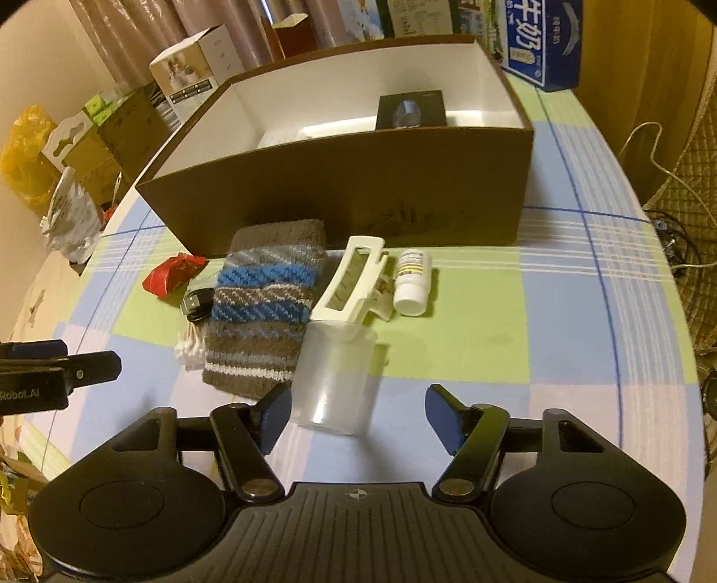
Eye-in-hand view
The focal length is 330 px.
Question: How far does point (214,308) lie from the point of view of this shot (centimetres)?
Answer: Approximately 25.4 cm.

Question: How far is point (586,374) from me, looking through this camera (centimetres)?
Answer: Approximately 19.8 cm.

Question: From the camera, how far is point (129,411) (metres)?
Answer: Approximately 0.266 m.

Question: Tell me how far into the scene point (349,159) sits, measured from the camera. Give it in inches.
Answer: Approximately 8.4 in.

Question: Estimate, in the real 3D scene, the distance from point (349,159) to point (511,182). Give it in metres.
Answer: Approximately 0.115 m.

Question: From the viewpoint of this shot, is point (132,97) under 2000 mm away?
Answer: Yes.

